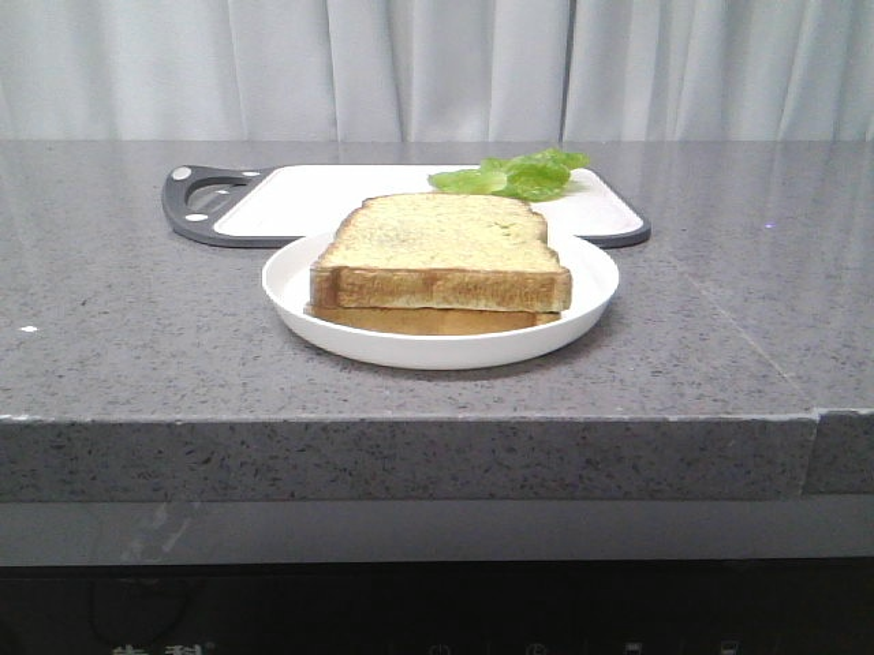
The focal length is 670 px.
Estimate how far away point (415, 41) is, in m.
0.801
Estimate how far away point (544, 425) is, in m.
0.260
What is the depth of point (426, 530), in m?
0.305
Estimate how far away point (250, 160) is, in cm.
85.3
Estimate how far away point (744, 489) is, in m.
0.272
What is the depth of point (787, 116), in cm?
83.5
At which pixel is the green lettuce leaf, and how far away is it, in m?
(531, 176), 0.545 m
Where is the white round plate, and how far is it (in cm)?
(291, 270), 37.8 cm
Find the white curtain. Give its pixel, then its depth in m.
(71, 70), 0.819 m
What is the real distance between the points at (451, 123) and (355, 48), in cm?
14.6
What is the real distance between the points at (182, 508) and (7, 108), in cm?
76.4
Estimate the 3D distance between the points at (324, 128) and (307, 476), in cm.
65.4
